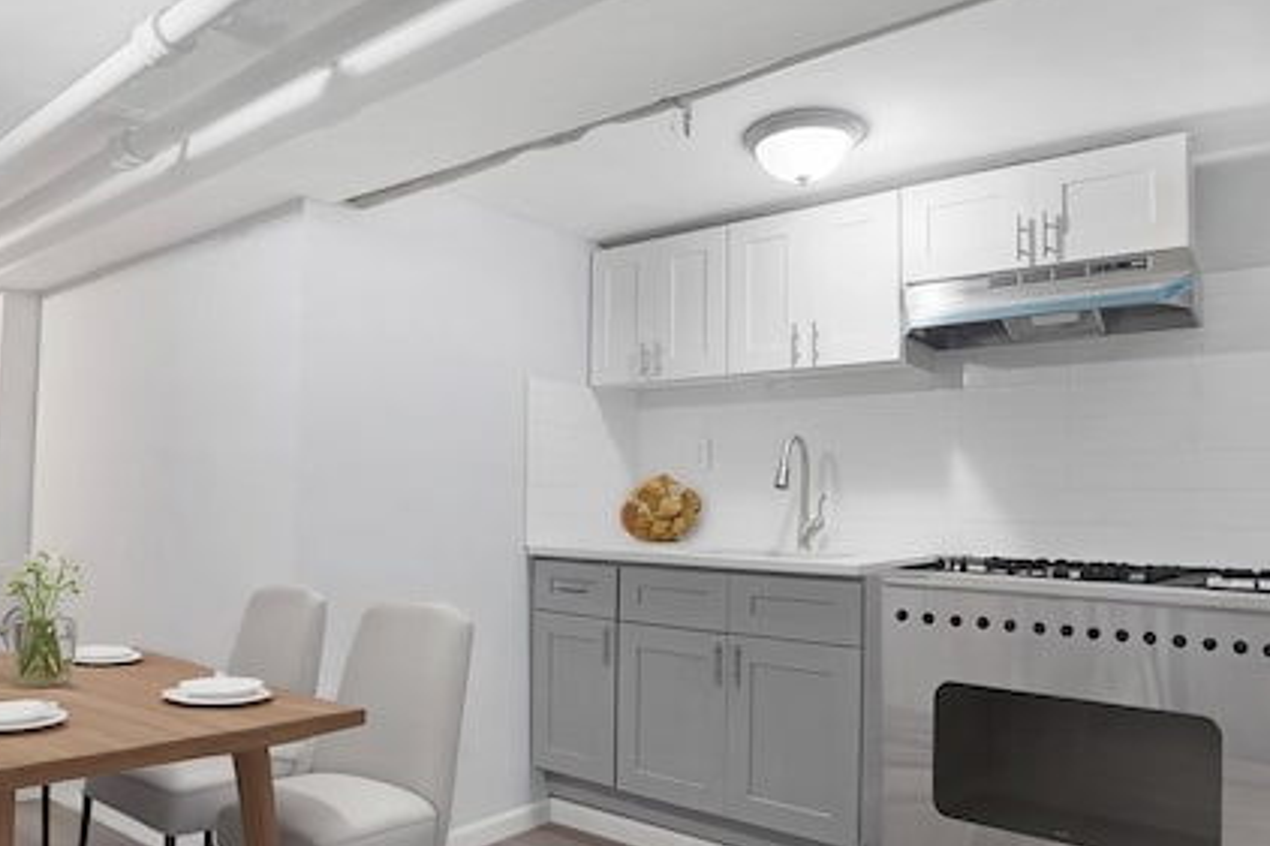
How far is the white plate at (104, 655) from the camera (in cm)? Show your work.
Edge pixels: (73, 655), (143, 655)
Actual size: about 19.3 cm
Apparent size = 143 - 73 = 70 px
Focal length: about 1000 px
Distance = focal length * actual size / apparent size = 1000 * 19.3 / 70 = 275.7 cm
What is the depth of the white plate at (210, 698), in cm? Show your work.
Edge pixels: (162, 698), (271, 697)
Actual size: about 24.1 cm
Apparent size = sqrt((271 - 162)^2 + (698 - 697)^2) = 109 px
Distance = focal length * actual size / apparent size = 1000 * 24.1 / 109 = 221.1 cm
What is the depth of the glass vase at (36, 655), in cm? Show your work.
Edge pixels: (4, 637), (76, 637)
Actual size: about 17.3 cm
Apparent size = 76 - 4 = 72 px
Distance = focal length * actual size / apparent size = 1000 * 17.3 / 72 = 240.3 cm
